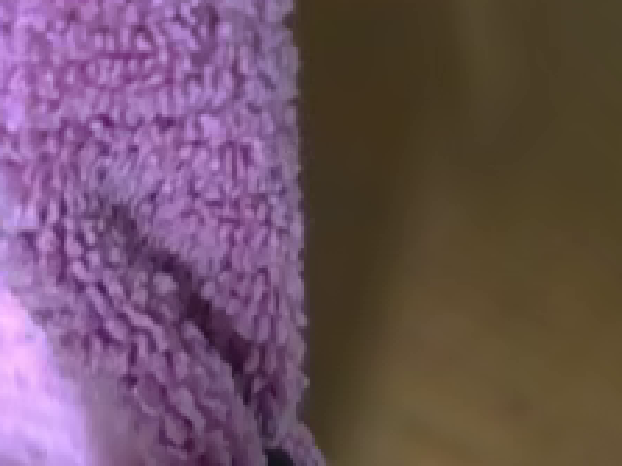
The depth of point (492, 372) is 25.0 cm.
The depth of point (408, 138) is 23.9 cm.
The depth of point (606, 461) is 26.2 cm.
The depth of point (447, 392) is 24.6 cm.
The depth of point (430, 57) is 24.0 cm.
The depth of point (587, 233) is 25.7 cm.
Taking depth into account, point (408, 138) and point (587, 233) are 5.9 cm apart.
